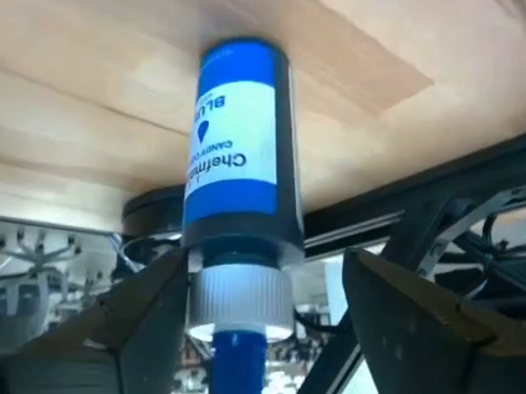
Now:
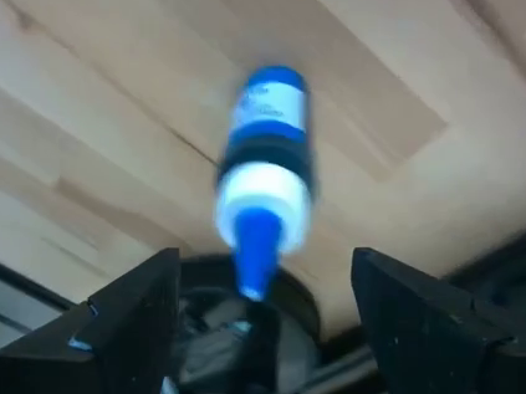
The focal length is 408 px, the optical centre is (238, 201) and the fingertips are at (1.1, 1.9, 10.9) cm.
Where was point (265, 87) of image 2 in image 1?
[223, 93]
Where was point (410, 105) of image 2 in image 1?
[396, 70]
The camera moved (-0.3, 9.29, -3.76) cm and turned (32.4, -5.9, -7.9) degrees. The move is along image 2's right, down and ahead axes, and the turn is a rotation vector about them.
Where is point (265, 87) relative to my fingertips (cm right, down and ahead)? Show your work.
In image 1: (223, 93)
Lens distortion: small
Corrected for the turn = (223, 93) rotated by (-32.4, 5.9, 7.9) degrees = (265, 332)
Shift in y = 332 − 87 = 245 px
Pixels from centre = 332 − 201 = 131 px
Depth = (focal length × move down − pixels from centre × move ahead) ÷ shift = (408 × 9.29 − 131 × (-3.76)) ÷ 245 = (3790.32 − (-492.56)) ÷ 245 = 4282.88 ÷ 245 = 17.5 cm
Right of the camera = (x − centre x) × depth ÷ focal length = (265 − 238) × 17.5 ÷ 408 = 1.2 cm
Down from the camera = (y − centre y) × depth ÷ focal length = (87 − 201) × 17.5 ÷ 408 = -4.9 cm
From the fingertips = (right, down, depth) − fingertips = (1.2, -4.9, 17.5) − (1.1, 1.9, 10.9) = (0.1, -6.8, 6.6) cm
Would the fingertips close on that exact spot? no
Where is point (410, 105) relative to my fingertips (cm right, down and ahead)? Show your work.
In image 1: (396, 70)
Lens distortion: small
Corrected for the turn = (396, 70) rotated by (-32.4, 5.9, 7.9) degrees = (448, 334)
Shift in y = 334 − 105 = 229 px
Pixels from centre = 334 − 201 = 133 px
Depth = (focal length × move down − pixels from centre × move ahead) ÷ shift = (408 × 9.29 − 133 × (-3.76)) ÷ 229 = (3790.32 − (-500.08)) ÷ 229 = 4290.4 ÷ 229 = 18.7 cm
Right of the camera ≈ 8.0 cm
Down from the camera ≈ -4.5 cm
From the fingertips = (right, down, depth) − fingertips = (8.0, -4.5, 18.7) − (1.1, 1.9, 10.9) = (6.9, -6.4, 7.8) cm
Would the fingertips close on that exact spot? no
